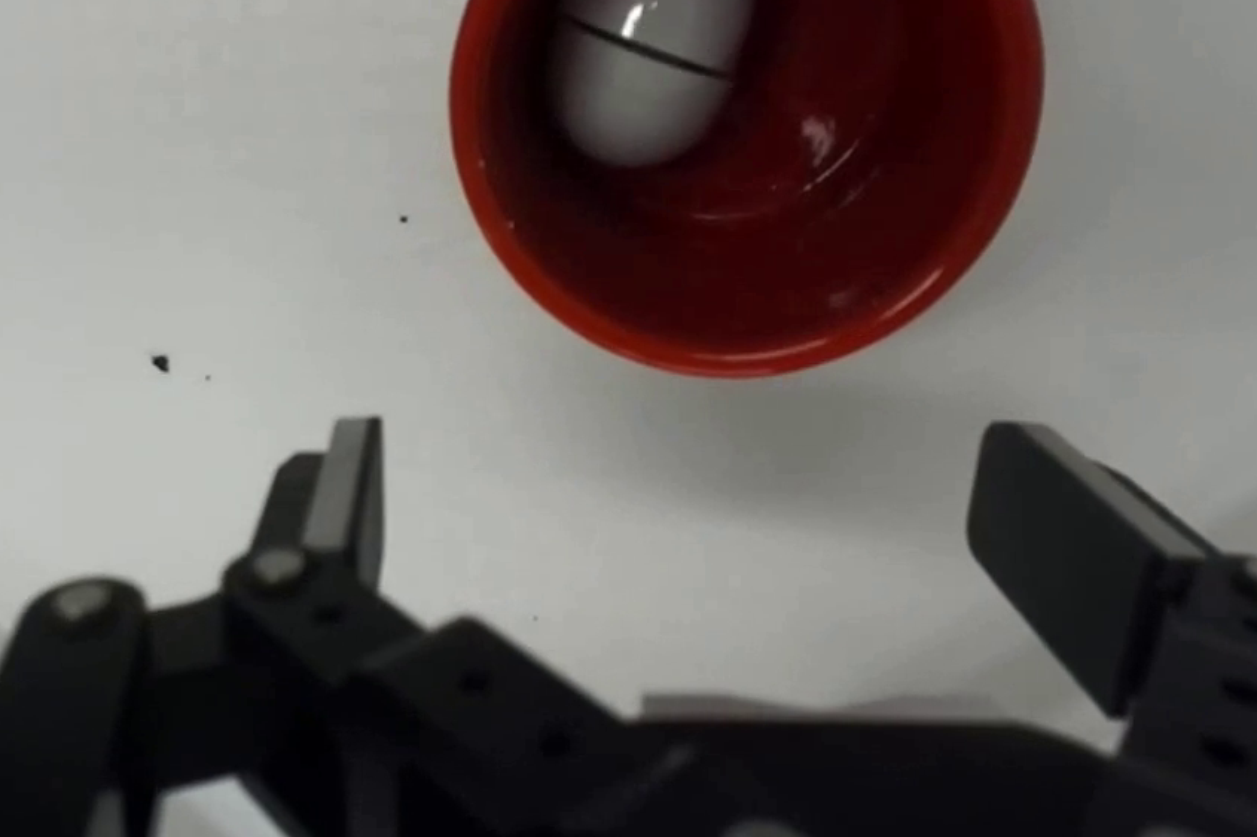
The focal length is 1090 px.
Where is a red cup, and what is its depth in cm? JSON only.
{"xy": [735, 260], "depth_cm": 23.3}
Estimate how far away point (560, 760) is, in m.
0.085
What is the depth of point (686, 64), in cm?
22.8
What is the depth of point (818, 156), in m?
0.244
